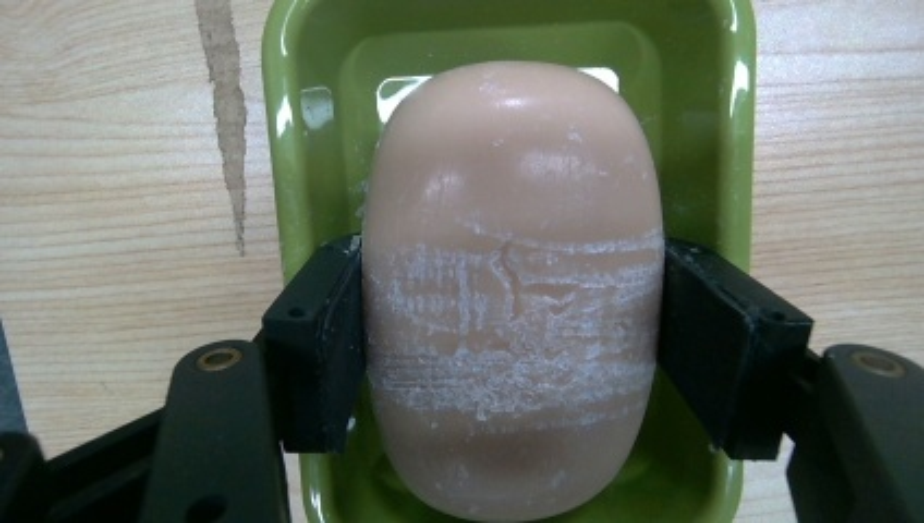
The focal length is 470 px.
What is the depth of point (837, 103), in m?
0.12
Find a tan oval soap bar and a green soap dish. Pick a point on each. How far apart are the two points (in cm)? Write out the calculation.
Tan oval soap bar: pixel (515, 240), depth ≈ 7.7 cm
Green soap dish: pixel (351, 49), depth ≈ 10.5 cm
Offset in the image plane ≈ 5.5 cm
Depth offset = 10.5 - 7.7 = 2.8 cm
Total distance = sqrt(offset in the image plane^2 + depth offset^2) = sqrt(5.5^2 + 2.8^2) = 6.2 cm
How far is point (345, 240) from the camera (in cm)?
9.0
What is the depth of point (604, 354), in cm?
8.3
